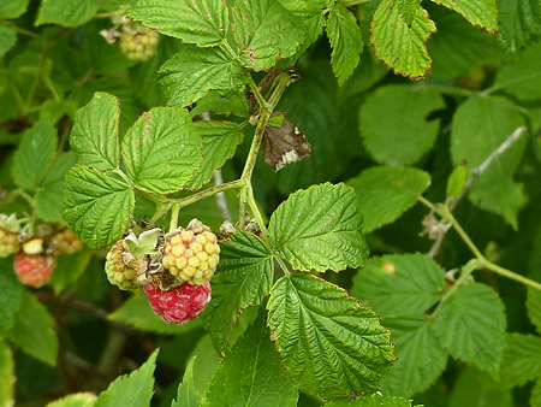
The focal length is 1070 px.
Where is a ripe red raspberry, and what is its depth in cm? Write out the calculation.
Location: (178, 301)
Edges: (150, 304), (209, 300)
Size in the image = √((209 - 150)² + (304 - 300)²) = 59 px
True size ≈ 1.6 cm
Distance = focal length · true size / size in the image = 1070 · 1.6 / 59 = 29.0 cm
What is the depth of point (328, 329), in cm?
29.1
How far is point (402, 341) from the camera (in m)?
0.377
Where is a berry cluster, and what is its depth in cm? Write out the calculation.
Location: (167, 269)
Edges: (106, 261), (213, 273)
Size in the image = √((213 - 106)² + (273 - 261)²) = 108 px
True size ≈ 2.8 cm
Distance = focal length · true size / size in the image = 1070 · 2.8 / 108 = 27.7 cm
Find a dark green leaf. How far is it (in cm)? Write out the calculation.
Location: (327, 337)
Edges: (274, 285), (378, 387)
Size in the image = √((378 - 274)² + (387 - 285)²) = 146 px
True size ≈ 4.0 cm
Distance = focal length · true size / size in the image = 1070 · 4.0 / 146 = 29.3 cm
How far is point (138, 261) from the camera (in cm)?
27.7
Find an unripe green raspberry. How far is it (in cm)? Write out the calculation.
Location: (191, 254)
Edges: (179, 279), (206, 226)
Size in the image = √((206 - 179)² + (279 - 226)²) = 59 px
True size ≈ 1.5 cm
Distance = focal length · true size / size in the image = 1070 · 1.5 / 59 = 27.2 cm
